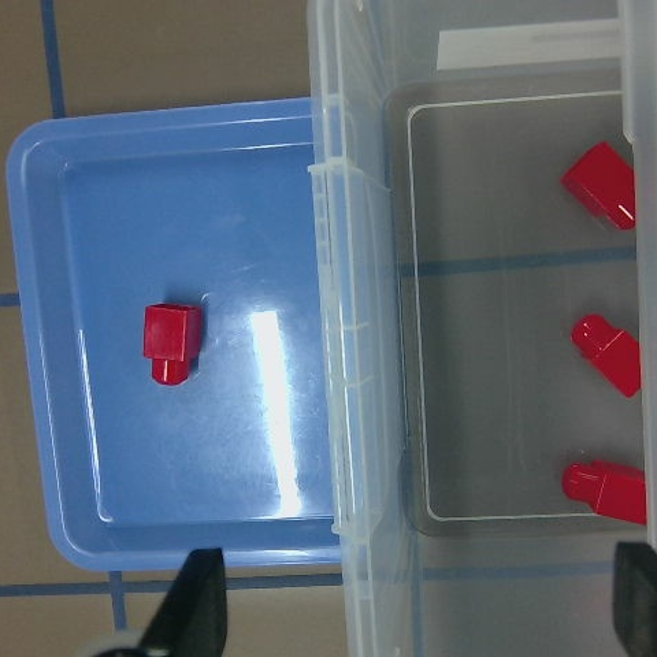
| jaw tips to the box at pixel (461, 263) forward along the tool axis | 12.2 inches |
| the blue tray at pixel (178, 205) left or right of hand | Left |
| the blue tray offset from the jaw tips along pointing direction | 13.0 inches |
| fingers-to-blue tray vertical offset, gripper frame | Up 4.6 inches |
| L/R offset from the jaws to the box at pixel (461, 263) | Right 2.2 inches |
